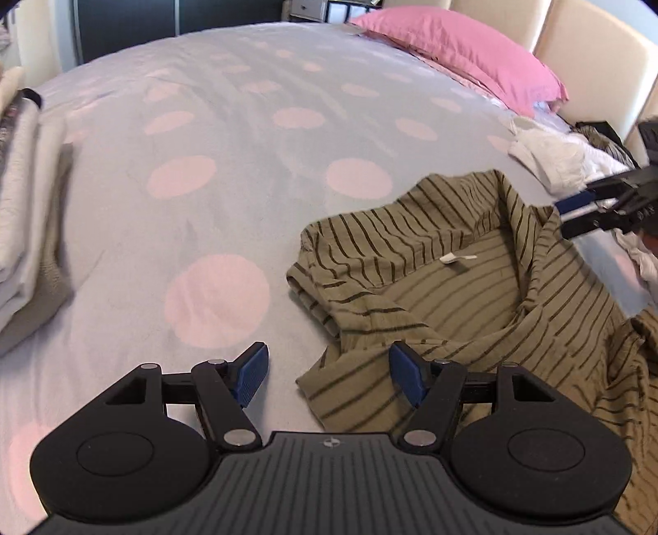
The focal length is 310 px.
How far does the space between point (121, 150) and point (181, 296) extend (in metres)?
0.244

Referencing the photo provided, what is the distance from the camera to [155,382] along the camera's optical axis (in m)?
0.078

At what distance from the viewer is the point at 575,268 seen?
24.8 centimetres

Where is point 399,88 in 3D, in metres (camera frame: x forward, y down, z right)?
(0.526, -0.366, 0.128)

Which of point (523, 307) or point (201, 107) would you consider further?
point (201, 107)

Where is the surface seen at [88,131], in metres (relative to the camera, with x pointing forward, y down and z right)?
(0.311, -0.208, -0.361)

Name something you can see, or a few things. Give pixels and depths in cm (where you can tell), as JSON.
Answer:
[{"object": "pink pillow", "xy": [464, 57], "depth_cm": 68.2}, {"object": "cream headboard", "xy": [596, 61]}]

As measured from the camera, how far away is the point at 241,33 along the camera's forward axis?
756 millimetres

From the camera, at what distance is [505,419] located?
60 millimetres

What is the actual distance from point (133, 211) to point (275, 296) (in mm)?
157

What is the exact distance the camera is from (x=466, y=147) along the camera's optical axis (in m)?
0.404

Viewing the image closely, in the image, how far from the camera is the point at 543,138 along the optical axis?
39.1cm

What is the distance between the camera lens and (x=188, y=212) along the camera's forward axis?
0.233 metres

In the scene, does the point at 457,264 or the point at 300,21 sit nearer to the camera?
the point at 457,264

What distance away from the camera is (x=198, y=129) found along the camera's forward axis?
0.322 m

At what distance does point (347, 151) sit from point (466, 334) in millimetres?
235

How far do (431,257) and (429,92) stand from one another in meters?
0.509
